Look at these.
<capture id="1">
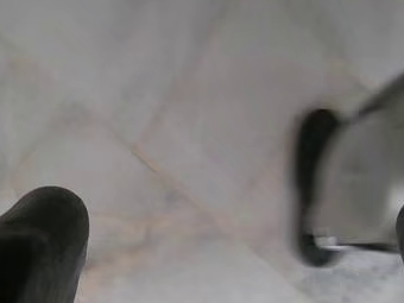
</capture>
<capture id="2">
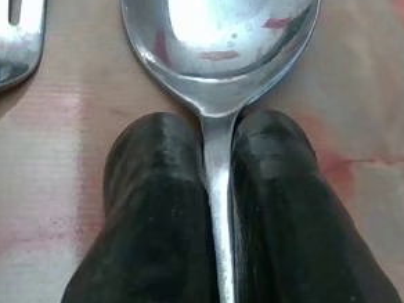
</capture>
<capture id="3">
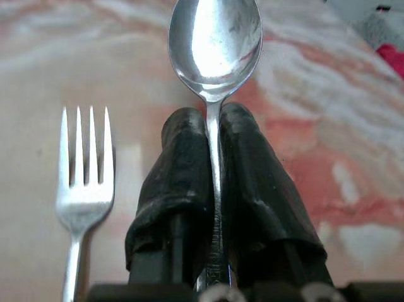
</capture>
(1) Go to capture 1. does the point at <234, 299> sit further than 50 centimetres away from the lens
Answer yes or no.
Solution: yes
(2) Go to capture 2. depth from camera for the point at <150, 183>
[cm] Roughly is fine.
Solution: 8 centimetres
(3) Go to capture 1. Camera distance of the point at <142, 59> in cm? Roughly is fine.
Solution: 59 centimetres
